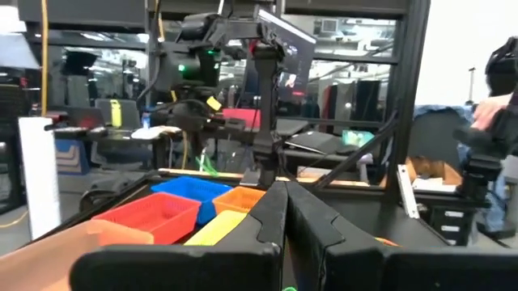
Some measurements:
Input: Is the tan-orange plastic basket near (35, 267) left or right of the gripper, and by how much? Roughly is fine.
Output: Left by 30 cm.
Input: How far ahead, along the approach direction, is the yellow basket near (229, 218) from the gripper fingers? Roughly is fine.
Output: 31 cm.
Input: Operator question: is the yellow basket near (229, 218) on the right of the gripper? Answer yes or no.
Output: No.
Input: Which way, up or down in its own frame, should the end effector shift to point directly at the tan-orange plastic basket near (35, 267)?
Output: Down.
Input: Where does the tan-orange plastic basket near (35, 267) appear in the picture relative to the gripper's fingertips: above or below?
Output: Below.
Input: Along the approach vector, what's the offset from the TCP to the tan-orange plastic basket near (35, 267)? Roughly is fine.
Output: 16 cm.
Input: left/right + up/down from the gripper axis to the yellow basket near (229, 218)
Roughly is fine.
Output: Left by 7 cm / down by 23 cm.
